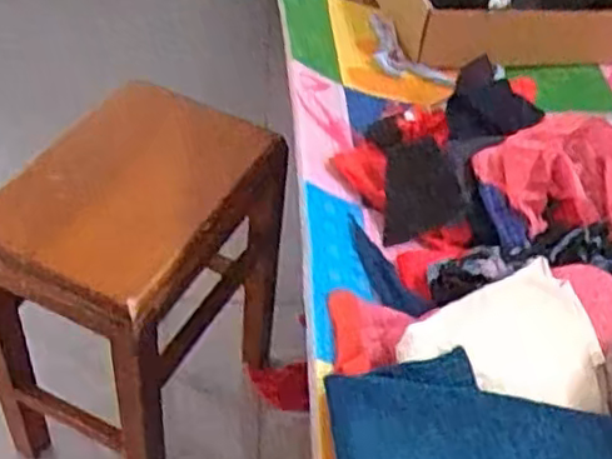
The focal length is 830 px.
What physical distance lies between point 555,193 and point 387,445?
359 millimetres

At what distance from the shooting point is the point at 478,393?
0.649 m

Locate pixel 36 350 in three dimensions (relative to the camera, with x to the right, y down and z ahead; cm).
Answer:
(-44.0, 19.9, 137.5)

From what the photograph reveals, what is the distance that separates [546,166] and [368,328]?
28.0cm

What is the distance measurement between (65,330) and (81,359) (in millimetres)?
58

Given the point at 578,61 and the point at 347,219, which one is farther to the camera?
the point at 578,61

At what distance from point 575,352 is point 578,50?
1.933ft

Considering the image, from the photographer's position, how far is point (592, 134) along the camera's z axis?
2.862ft

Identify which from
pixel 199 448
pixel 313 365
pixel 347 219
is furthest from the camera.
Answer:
pixel 199 448

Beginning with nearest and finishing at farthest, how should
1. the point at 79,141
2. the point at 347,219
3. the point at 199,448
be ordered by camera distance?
the point at 347,219
the point at 79,141
the point at 199,448

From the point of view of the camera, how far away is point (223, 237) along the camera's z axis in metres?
1.036

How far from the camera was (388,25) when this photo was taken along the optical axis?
114.7cm

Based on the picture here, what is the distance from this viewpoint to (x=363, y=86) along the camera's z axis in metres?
1.119

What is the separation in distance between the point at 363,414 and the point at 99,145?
58.7 cm

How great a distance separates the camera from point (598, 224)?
81.6 centimetres

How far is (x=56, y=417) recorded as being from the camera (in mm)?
1100

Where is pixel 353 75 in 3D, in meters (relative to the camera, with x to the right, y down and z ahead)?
(0.064, -0.207, 1.116)

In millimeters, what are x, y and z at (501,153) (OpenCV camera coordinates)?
(202, -79, 854)

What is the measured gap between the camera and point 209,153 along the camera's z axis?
1087mm

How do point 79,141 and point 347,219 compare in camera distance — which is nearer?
point 347,219

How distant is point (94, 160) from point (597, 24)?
684 mm

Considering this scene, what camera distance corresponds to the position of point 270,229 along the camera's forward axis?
121.2cm
